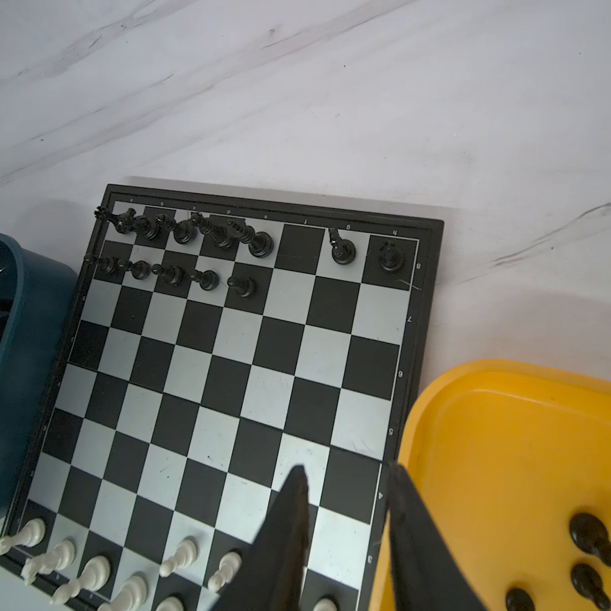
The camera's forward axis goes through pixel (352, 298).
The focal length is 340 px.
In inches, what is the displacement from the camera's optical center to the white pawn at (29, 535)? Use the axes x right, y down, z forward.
(-9.8, 7.2, 10.6)
